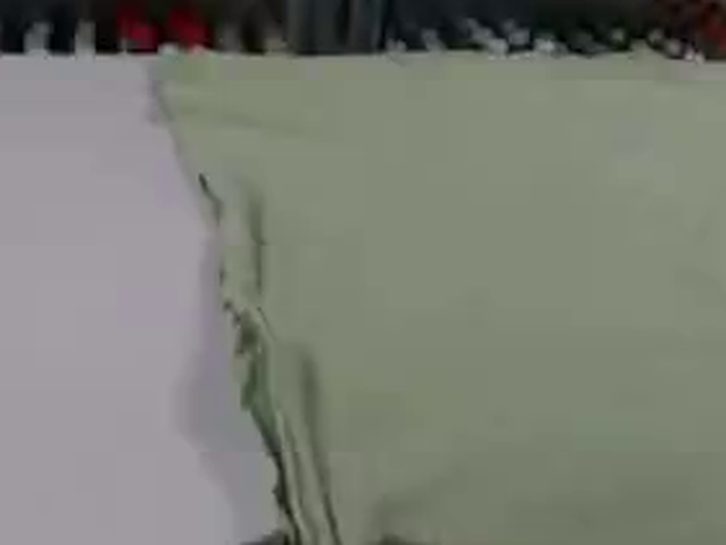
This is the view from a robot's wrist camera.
Tell me how far into the scene the spot at (474, 295) sits, measured from the camera.
(1) 0.353 m
(2) 1.237 m
(3) 2.316 m
(4) 0.660 m
Answer: (1)
Tell me how far into the scene the spot at (140, 24) sits, measured from the camera.
(1) 2.015 m
(2) 1.242 m
Answer: (2)
Tell me how far into the scene the spot at (319, 107) sits, measured from the camera.
(1) 2.401 m
(2) 0.509 m
(3) 1.105 m
(4) 0.234 m
Answer: (2)
Tell me how far into the scene the spot at (223, 259) sits, measured from the camera.
(1) 0.200 m
(2) 0.342 m
Answer: (2)
Tell me how far into the scene the spot at (192, 479) sits, measured from the camera.
(1) 0.240 m
(2) 0.418 m
Answer: (1)
Tell me how far into the scene the spot at (184, 32) sits, measured from the camera.
(1) 0.633 m
(2) 1.261 m
Answer: (2)
Find the depth of the spot at (693, 541).
(1) 0.450 m
(2) 0.257 m
Answer: (2)
Please compute the straight-line distance between the spot at (223, 259) and the spot at (474, 295).
(1) 0.052 m
(2) 0.027 m
(3) 0.102 m
Answer: (3)
